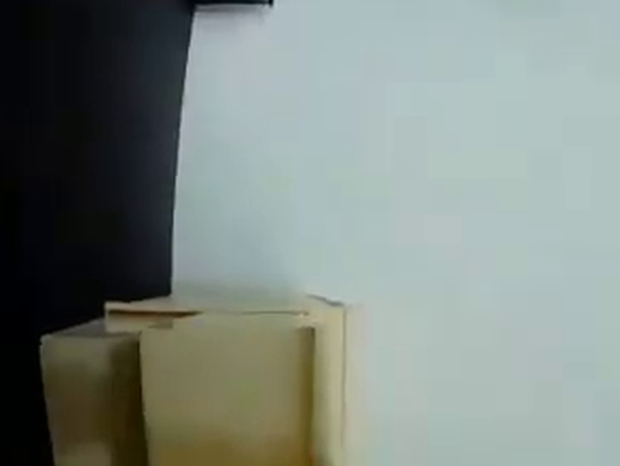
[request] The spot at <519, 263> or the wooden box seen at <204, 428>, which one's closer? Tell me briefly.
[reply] The closer one is the wooden box seen at <204, 428>.
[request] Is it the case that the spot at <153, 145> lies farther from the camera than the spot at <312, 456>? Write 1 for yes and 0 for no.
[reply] 1
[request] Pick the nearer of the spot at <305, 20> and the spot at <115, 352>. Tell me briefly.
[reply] The spot at <115, 352> is nearer.
